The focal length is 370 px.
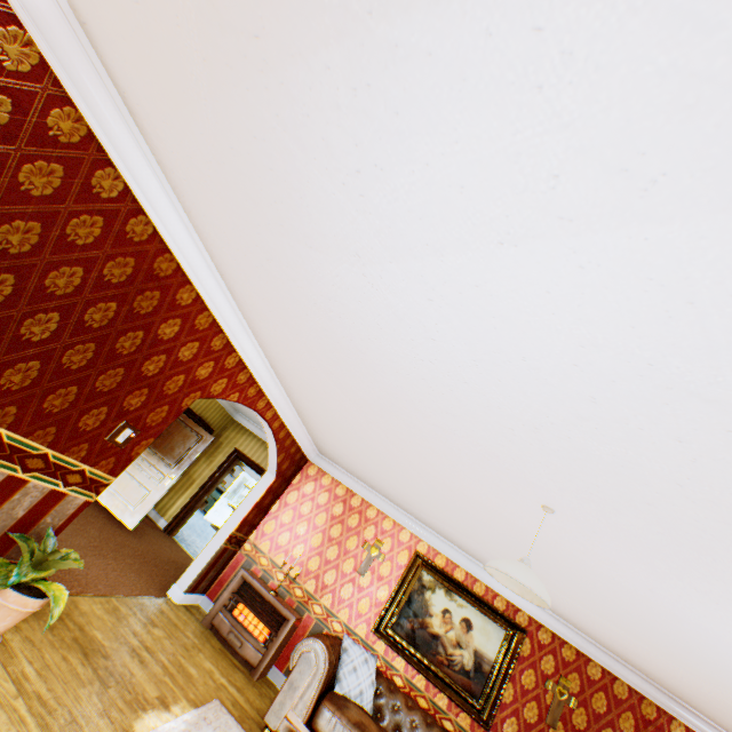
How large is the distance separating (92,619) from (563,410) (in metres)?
5.01

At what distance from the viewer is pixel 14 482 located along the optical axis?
284 cm

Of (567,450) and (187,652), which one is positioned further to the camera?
(187,652)

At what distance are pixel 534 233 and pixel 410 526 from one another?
20.5 feet

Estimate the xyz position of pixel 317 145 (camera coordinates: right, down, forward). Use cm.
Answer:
(-21, -97, 161)

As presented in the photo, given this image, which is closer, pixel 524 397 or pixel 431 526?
pixel 524 397

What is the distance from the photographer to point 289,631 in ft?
18.5

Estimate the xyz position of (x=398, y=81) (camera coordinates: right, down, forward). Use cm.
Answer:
(11, -94, 121)

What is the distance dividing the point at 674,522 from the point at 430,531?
4.80 meters

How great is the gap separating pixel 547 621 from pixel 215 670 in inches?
190

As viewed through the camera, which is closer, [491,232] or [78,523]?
[491,232]

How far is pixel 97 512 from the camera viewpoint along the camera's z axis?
21.9ft

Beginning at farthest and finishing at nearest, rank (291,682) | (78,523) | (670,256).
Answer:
(78,523)
(291,682)
(670,256)

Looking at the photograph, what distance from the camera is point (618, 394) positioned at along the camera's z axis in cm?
165

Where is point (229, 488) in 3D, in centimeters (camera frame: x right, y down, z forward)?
(-536, 482, 1436)

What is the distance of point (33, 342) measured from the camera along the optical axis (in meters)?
2.53

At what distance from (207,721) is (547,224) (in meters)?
5.19

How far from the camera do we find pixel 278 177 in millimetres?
1921

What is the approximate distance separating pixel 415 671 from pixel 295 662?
2.13 meters

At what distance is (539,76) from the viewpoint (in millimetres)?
988

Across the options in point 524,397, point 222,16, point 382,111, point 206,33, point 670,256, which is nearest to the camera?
point 670,256

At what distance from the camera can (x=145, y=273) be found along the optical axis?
2.97 meters

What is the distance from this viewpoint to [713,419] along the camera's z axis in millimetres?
1457
